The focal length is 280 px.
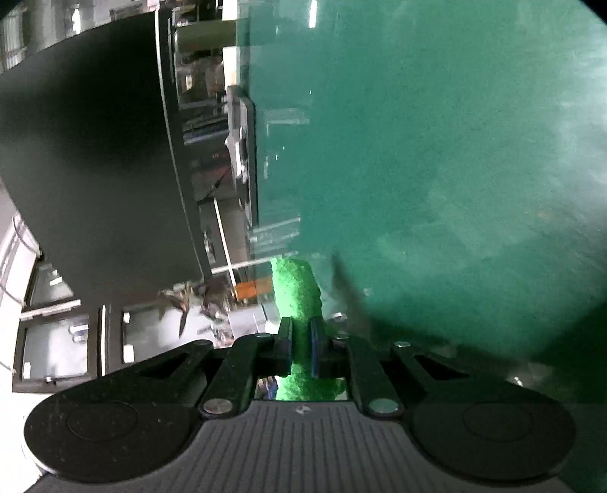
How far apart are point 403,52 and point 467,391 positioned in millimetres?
121

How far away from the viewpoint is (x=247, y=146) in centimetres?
37.9

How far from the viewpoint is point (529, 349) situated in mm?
64

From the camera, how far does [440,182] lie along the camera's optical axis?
0.094 metres

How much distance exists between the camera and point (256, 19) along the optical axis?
0.253 m

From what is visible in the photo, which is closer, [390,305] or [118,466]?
[118,466]

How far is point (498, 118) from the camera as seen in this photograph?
61mm

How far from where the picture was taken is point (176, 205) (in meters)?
0.452

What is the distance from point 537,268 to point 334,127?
0.140 metres

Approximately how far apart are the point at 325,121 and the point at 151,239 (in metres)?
0.431

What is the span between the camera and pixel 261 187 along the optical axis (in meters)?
0.399

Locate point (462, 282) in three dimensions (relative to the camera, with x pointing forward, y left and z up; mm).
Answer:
(93, -60, -9)

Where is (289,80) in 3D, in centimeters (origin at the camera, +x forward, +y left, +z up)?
(20.9, 0.9, 15.3)

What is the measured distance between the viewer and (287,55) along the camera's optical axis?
19.7 cm

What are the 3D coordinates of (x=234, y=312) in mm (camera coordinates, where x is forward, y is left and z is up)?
(690, 166, -136)

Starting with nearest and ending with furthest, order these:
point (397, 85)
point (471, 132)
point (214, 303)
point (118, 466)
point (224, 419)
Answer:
1. point (118, 466)
2. point (224, 419)
3. point (471, 132)
4. point (397, 85)
5. point (214, 303)

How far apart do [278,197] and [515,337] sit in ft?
0.947

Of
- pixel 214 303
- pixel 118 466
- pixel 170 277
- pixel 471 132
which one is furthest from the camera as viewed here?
pixel 214 303

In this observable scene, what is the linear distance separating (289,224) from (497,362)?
0.832 ft

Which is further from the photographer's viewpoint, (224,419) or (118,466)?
(224,419)

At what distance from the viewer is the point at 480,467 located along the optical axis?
3.2 centimetres

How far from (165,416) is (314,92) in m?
0.198

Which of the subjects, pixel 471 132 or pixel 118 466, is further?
pixel 471 132
